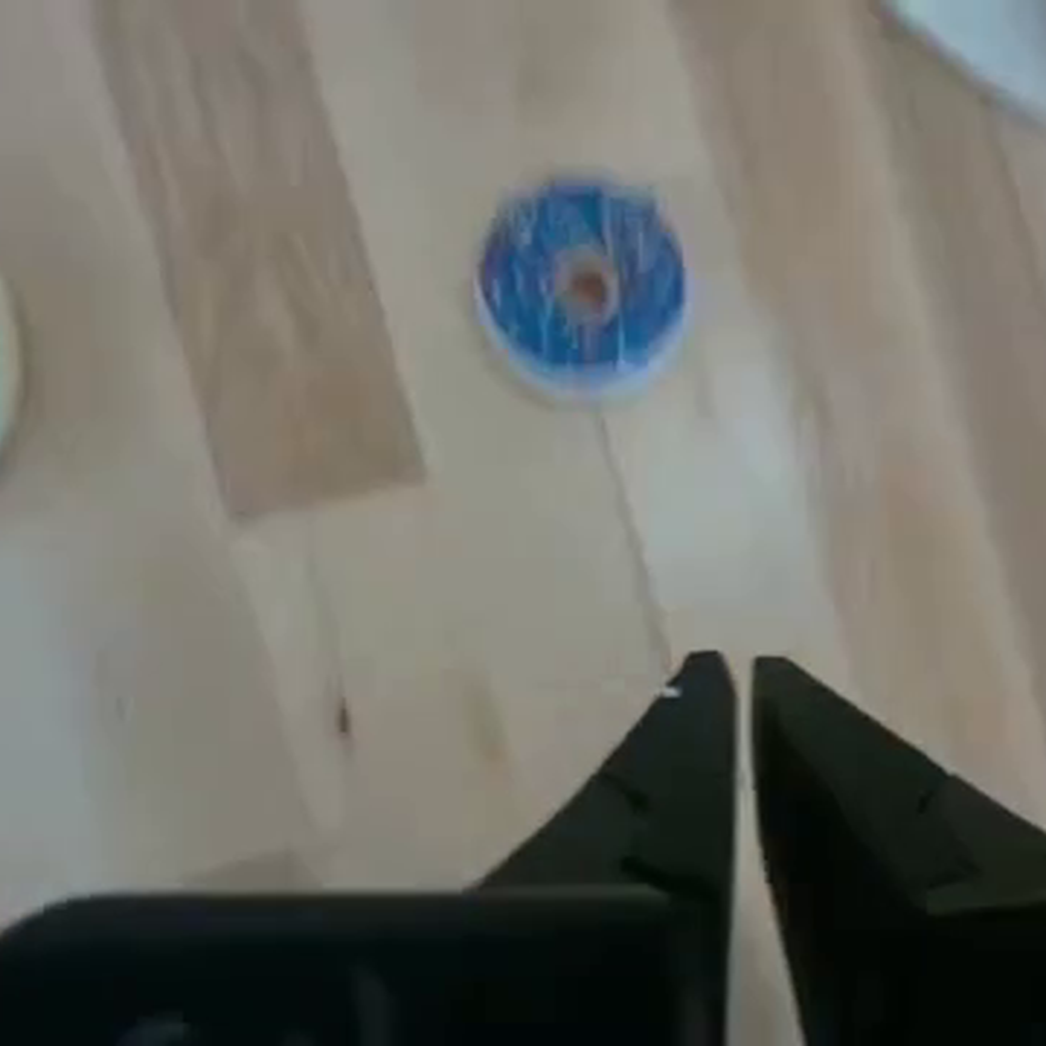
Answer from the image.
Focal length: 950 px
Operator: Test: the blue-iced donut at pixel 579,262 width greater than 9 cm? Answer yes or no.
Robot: no
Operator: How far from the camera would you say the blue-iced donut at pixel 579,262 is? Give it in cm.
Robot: about 21 cm
